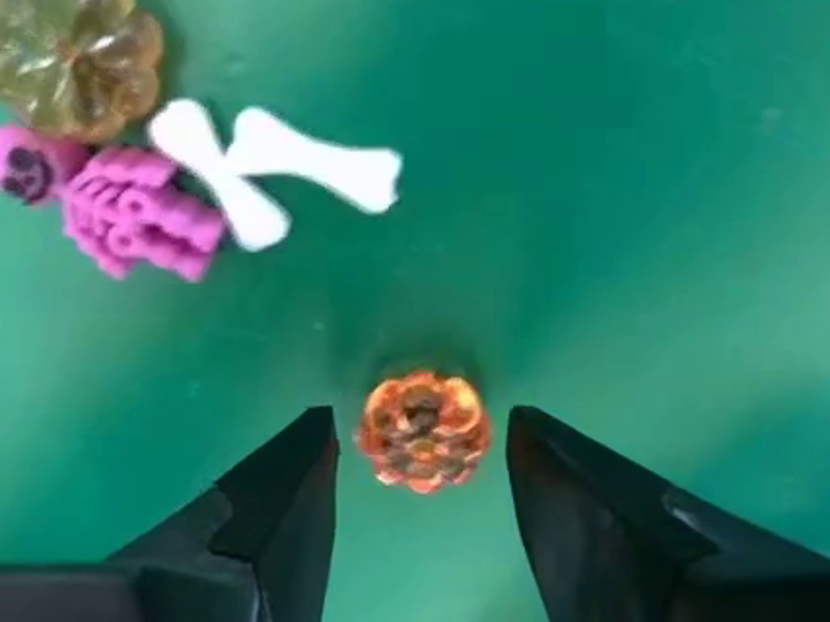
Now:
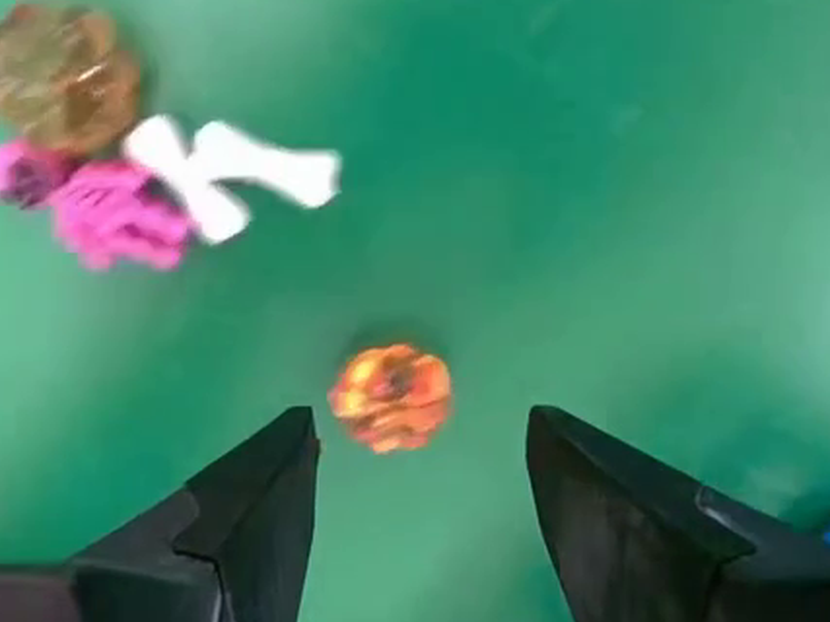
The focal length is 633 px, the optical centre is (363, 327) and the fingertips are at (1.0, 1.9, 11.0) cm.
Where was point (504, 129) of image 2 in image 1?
[607, 121]
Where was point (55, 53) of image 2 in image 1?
[62, 16]
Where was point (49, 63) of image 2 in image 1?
[55, 28]
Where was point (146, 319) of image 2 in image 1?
[163, 332]
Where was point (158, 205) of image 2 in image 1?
[186, 202]
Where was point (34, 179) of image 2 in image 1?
[39, 169]
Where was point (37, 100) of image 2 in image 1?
[40, 74]
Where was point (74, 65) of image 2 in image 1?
[86, 31]
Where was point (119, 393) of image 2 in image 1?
[131, 412]
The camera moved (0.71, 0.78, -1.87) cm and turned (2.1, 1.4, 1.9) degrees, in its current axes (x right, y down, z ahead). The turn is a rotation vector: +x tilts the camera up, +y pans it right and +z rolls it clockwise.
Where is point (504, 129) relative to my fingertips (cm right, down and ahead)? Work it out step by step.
In image 1: (607, 121)
Lens distortion: small
Corrected for the turn = (607, 121) rotated by (-2.1, -1.4, -1.9) degrees = (580, 141)
Shift in x = 580 - 504 = 76 px
Pixels from centre = 580 - 363 = 217 px
Depth = (focal length * move right - pixels from centre * move ahead) / shift = (633 * 0.71 - 217 * (-1.87)) / 76 = (449.43 - (-405.79)) / 76 = 855.22 / 76 = 11.3 cm
Right of the camera = (x - centre x) * depth / focal length = (504 - 363) * 11.3 / 633 = 2.5 cm
Down from the camera = (y - centre y) * depth / focal length = (129 - 327) * 11.3 / 633 = -3.5 cm
Offset = (right, down, depth) - fingertips = (2.5, -3.5, 11.3) - (1.0, 1.9, 11.0) = (1.5, -5.4, 0.3) cm
Would closing now pinch that exact spot? no
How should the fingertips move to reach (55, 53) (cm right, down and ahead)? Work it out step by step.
In image 1: (62, 16)
Lens distortion: small
Corrected for the turn = (62, 16) rotated by (-2.1, -1.4, -1.9) degrees = (38, 51)
Shift in x = 38 - 55 = -17 px
Pixels from centre = 38 - 363 = -325 px
Depth = (focal length * move right - pixels from centre * move ahead) / shift = (633 * 0.71 - (-325) * (-1.87)) / (-17) = (449.43 - 607.75) / (-17) = -158.32 / (-17) = 9.3 cm
Right of the camera = (x - centre x) * depth / focal length = (55 - 363) * 9.3 / 633 = -4.5 cm
Down from the camera = (y - centre y) * depth / focal length = (53 - 327) * 9.3 / 633 = -4.0 cm
Offset = (right, down, depth) - fingertips = (-4.5, -4.0, 9.3) - (1.0, 1.9, 11.0) = (-5.5, -5.9, -1.7) cm
Would closing now pinch that exact spot? no
